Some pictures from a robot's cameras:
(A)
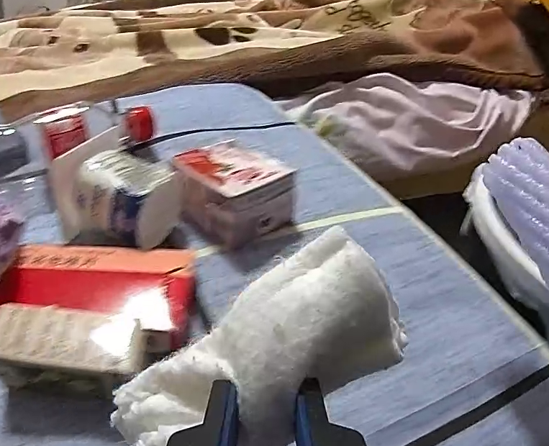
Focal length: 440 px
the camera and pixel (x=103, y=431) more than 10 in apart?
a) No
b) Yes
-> a
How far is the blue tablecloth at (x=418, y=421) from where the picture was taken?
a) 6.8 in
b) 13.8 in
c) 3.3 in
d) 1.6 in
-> a
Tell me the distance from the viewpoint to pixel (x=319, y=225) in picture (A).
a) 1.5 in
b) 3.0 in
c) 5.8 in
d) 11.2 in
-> d
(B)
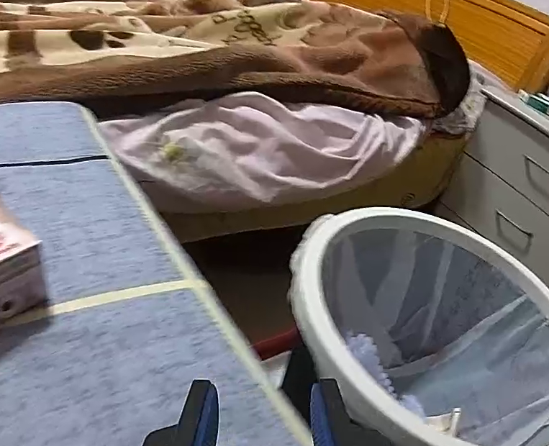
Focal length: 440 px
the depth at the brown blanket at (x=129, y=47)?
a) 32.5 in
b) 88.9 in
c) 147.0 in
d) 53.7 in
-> a
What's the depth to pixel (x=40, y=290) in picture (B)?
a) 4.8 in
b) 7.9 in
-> b
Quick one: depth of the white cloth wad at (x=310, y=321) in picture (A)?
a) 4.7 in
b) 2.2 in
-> a
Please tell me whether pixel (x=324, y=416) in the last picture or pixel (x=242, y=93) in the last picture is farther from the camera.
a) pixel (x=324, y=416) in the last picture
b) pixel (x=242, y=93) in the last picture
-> b
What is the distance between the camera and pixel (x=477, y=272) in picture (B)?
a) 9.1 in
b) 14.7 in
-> b
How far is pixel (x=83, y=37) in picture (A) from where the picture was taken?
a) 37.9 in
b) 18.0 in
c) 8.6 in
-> a
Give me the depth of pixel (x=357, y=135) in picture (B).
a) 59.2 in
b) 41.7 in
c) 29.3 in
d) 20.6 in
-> c
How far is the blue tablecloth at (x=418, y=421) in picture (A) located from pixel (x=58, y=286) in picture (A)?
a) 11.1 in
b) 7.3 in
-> b
